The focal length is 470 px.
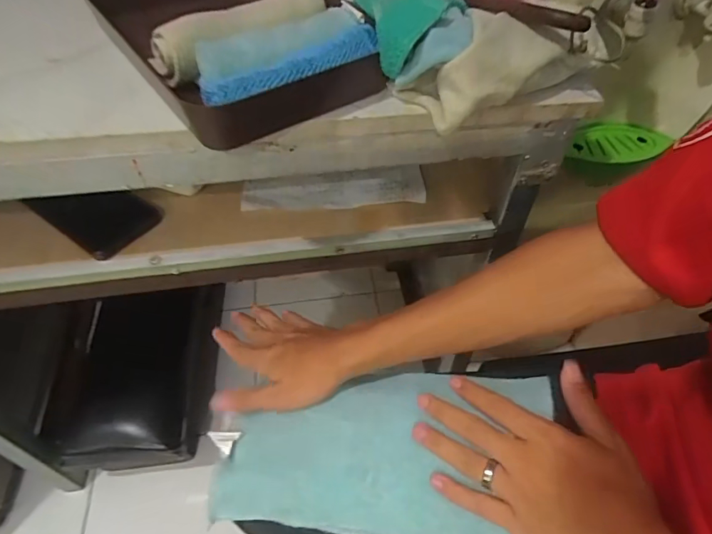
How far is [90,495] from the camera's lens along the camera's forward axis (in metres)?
0.924

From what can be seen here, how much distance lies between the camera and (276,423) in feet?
1.346

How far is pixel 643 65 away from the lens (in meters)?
0.595

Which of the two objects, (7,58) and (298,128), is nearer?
(298,128)

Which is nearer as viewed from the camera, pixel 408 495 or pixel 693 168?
pixel 693 168

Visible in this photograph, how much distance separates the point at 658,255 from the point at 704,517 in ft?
0.496

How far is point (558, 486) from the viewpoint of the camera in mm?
290

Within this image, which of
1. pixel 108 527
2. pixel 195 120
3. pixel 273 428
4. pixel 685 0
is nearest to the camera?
pixel 195 120

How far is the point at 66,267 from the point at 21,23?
0.229 metres

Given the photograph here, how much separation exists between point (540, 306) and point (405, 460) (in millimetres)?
155

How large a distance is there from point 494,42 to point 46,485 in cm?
106.3

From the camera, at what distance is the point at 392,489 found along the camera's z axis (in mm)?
356

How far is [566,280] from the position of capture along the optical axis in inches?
13.02

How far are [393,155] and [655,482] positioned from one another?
12.05 inches

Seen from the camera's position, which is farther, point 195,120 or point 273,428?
point 273,428

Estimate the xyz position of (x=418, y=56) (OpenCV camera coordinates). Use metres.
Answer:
(0.047, -0.158, 0.347)

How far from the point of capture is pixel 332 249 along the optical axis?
503mm

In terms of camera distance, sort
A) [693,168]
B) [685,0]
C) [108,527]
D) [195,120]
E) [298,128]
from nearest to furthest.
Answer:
[693,168]
[195,120]
[298,128]
[685,0]
[108,527]

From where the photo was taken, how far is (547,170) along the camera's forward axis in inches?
17.81

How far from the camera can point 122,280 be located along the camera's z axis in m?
0.489

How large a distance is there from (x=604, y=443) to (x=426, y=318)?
146 millimetres

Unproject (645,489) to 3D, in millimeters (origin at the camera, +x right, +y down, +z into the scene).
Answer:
(166, 127, 264)

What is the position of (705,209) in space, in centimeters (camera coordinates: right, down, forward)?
(19.4, -3.2, 25.0)
